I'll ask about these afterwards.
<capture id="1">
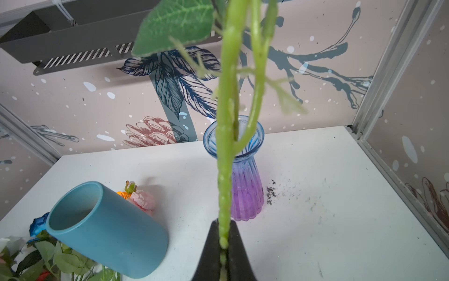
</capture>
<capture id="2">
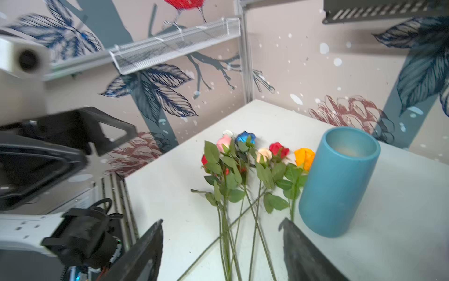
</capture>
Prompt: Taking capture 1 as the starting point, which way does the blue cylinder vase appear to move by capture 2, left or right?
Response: Right.

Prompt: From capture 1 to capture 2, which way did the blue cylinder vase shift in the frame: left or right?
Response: Right.

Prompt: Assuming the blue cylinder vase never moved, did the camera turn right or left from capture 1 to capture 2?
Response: Left.

